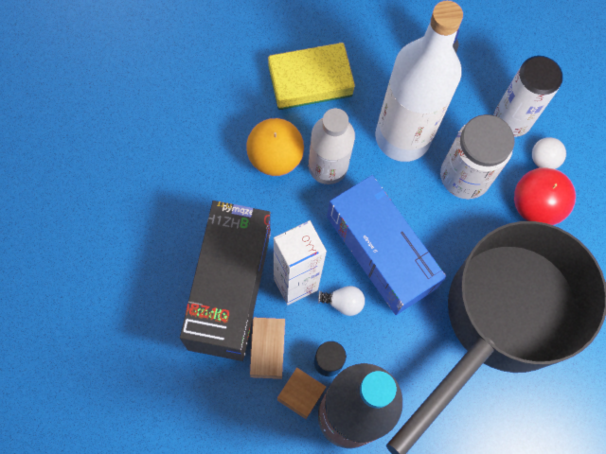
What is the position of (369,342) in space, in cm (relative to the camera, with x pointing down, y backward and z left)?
(14.4, -102.9, -8.3)

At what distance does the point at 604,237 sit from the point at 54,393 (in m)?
0.723

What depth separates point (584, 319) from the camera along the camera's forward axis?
1.009 metres

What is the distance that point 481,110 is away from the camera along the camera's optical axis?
1129mm

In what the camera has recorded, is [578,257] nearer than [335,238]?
Yes

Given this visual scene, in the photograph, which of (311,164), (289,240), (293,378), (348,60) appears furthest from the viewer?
(348,60)

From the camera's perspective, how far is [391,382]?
0.716m

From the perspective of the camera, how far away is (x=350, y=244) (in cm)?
104.2

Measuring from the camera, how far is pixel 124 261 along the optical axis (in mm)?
1050

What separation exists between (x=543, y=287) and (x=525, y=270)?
0.030 meters

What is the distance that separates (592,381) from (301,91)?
52.1 centimetres

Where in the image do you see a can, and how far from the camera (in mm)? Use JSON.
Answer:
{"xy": [529, 93], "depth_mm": 999}

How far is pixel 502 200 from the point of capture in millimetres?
1091

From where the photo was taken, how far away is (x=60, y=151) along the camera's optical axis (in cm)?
109.1

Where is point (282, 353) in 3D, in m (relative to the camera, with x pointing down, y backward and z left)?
(0.152, -0.992, 0.024)

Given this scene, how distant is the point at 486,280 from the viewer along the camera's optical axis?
105.3cm

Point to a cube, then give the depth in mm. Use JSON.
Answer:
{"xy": [301, 392], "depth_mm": 967}

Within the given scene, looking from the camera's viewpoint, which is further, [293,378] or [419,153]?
[419,153]

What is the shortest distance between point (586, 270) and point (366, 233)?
0.268 metres
